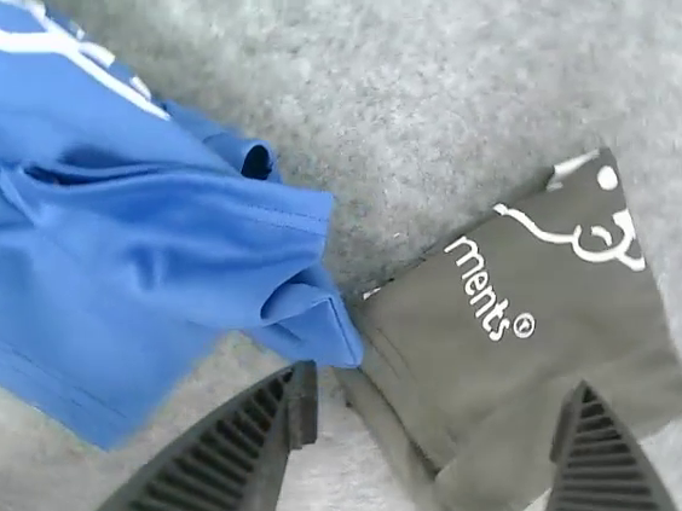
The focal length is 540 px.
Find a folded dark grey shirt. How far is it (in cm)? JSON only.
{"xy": [535, 350], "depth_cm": 29.0}
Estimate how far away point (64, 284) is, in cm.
24.0
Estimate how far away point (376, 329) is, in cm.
24.6
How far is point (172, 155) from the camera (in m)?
0.193
